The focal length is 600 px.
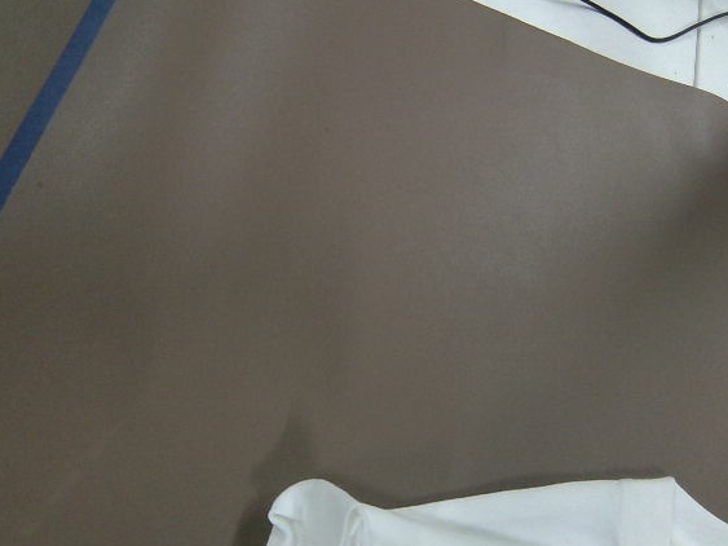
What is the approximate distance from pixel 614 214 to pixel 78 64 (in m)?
0.28

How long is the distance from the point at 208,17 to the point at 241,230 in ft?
0.38

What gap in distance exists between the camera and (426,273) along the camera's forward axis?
11.26 inches

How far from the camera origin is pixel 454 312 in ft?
0.93

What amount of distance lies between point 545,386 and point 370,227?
0.11 metres

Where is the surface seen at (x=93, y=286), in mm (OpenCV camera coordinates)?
(-111, 6, 249)

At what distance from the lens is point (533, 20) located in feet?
1.65

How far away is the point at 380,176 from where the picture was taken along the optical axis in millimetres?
298

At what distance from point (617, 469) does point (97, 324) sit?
0.784ft

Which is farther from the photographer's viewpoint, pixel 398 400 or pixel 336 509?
pixel 398 400

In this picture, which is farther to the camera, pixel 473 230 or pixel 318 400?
pixel 473 230

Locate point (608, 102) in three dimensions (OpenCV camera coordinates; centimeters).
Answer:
(14.2, -9.9, 34.9)

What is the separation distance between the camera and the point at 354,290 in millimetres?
275

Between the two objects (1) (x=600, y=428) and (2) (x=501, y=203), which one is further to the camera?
(2) (x=501, y=203)

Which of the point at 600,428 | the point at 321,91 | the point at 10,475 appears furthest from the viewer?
the point at 321,91

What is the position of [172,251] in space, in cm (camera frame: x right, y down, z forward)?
(-8.2, -0.9, 26.1)

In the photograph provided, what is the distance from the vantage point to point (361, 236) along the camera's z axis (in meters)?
0.28

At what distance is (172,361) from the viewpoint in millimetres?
246

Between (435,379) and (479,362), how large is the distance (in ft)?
0.08

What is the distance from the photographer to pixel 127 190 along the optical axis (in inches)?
10.43

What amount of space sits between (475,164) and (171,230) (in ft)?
0.51

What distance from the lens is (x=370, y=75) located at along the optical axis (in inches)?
12.42

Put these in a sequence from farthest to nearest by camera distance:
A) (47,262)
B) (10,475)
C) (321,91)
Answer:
1. (321,91)
2. (47,262)
3. (10,475)
